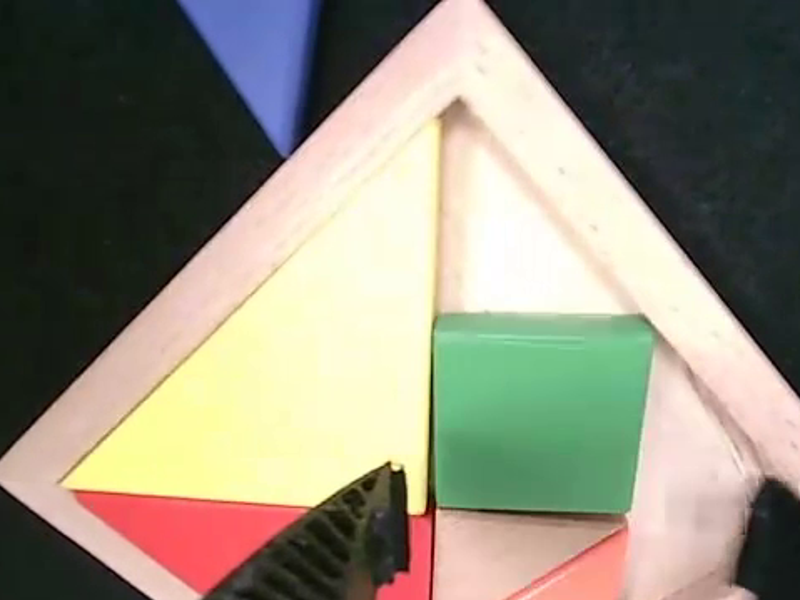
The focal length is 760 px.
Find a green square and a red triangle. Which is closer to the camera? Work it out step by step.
Green square: at (538, 393), depth: about 13.1 cm
Red triangle: at (201, 538), depth: about 15.2 cm
Depths: 13.1 < 15.2
Closer to the camera: green square
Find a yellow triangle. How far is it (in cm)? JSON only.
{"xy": [304, 393], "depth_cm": 13.7}
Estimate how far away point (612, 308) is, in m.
0.133
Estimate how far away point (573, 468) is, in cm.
13.8
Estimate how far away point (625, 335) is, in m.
0.127
